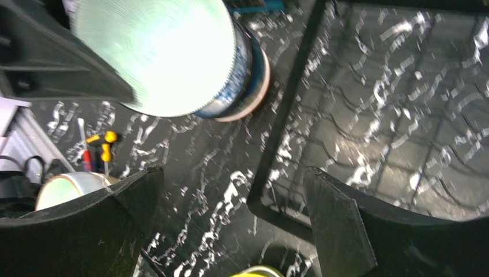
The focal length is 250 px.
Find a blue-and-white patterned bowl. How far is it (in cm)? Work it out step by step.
Pixel: (226, 99)
Edges: (213, 118), (248, 37)
Apparent span = √((248 - 213)² + (118 - 37)²) = 88 px
Physical span ≈ 9.7 cm
Depth = focal length × physical span / apparent span = 250 × 9.7 / 88 = 27.6 cm
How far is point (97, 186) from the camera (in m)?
0.37
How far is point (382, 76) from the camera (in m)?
0.31
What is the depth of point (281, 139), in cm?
35.3
